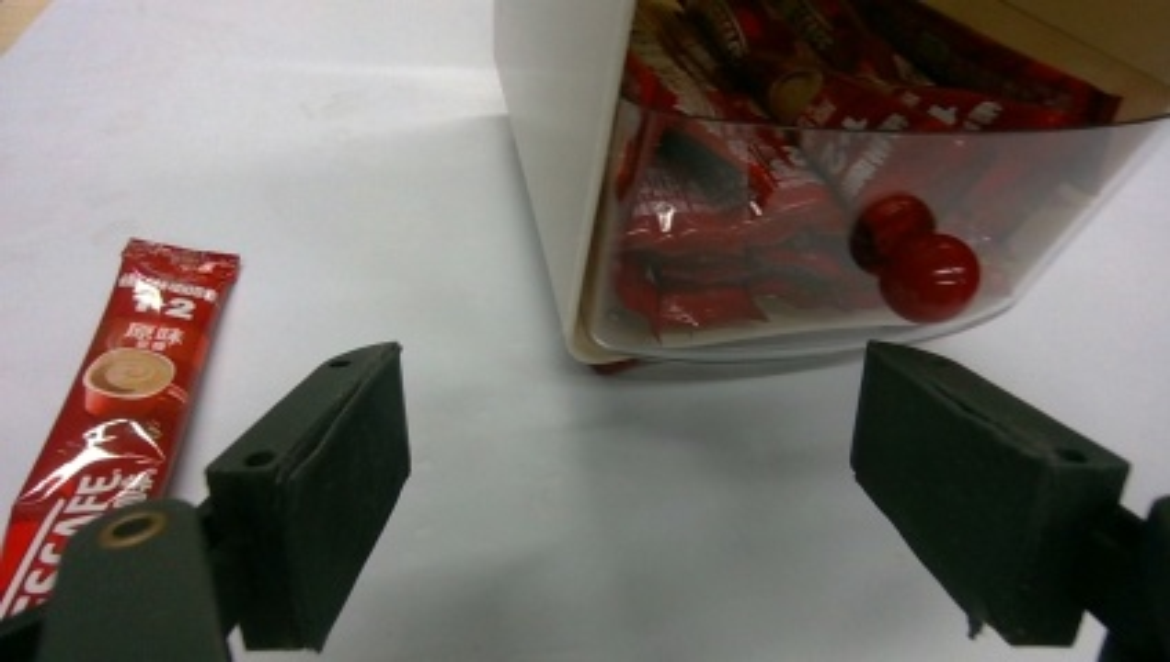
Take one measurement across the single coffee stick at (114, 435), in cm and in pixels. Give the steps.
True size: about 2.4 cm
Endpoints: (61, 412), (175, 462)
Size in the image = sqrt((175 - 61)^2 + (462 - 412)^2) = 124 px
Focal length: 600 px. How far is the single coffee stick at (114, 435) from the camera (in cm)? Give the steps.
Depth = focal length * true size / size in the image = 600 * 2.4 / 124 = 11.6 cm
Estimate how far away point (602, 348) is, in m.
0.140
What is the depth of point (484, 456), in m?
0.140
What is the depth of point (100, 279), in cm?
16.5
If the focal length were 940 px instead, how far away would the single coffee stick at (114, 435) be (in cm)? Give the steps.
Depth = focal length * true size / size in the image = 940 * 2.4 / 124 = 18.2 cm
